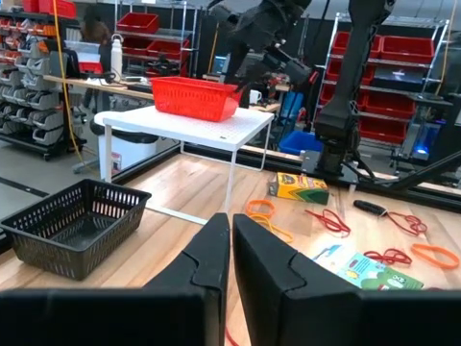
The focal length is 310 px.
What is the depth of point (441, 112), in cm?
327.5
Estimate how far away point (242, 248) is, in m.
0.087
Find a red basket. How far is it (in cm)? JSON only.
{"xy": [197, 99], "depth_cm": 54.0}
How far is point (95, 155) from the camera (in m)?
2.982
